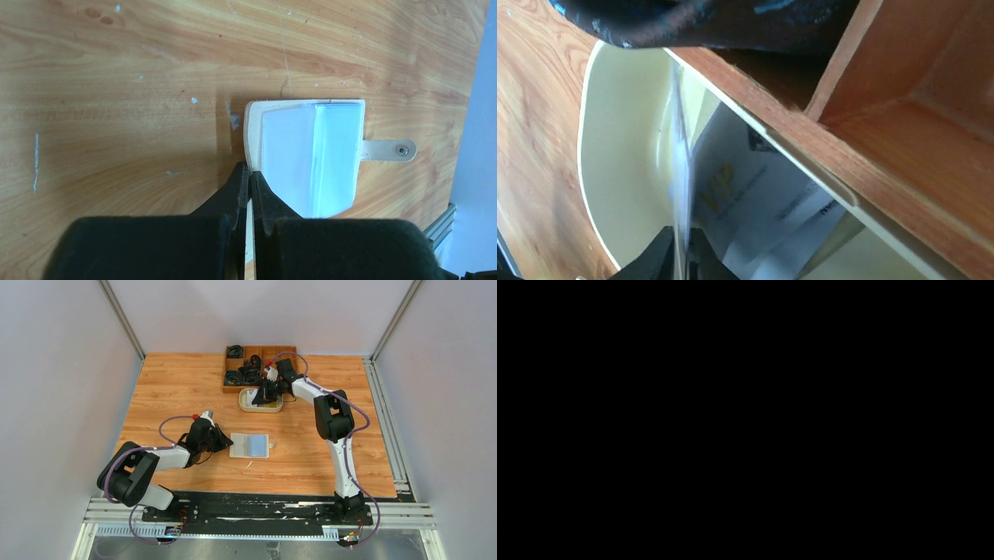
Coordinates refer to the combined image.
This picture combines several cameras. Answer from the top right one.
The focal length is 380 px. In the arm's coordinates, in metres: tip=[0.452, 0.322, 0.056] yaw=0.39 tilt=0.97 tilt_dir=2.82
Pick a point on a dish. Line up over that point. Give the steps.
Dish: at (619, 135)
Where the gripper would land: (729, 219)
Gap right in the picture ≈ -0.042 m
Gap up in the picture ≈ 0.035 m
Picture right, in the arm's axes = (cos(yaw), sin(yaw)) = (cos(0.39), sin(0.39)) = (0.925, 0.380)
Picture up, in the arm's axes = (-sin(yaw), cos(yaw)) = (-0.380, 0.925)
Move = gap right × picture right + gap up × picture up = -0.042 × (0.925, 0.380) + 0.035 × (-0.380, 0.925) = (-0.052, 0.016) m
Goal = tip + move = (0.452, 0.322) + (-0.052, 0.016) = (0.400, 0.338) m
Distance to move = √((-0.052)² + 0.016²) = 0.054 m
Already lined up (within 0.02 m)? 0.054 ≥ 0.02, so no
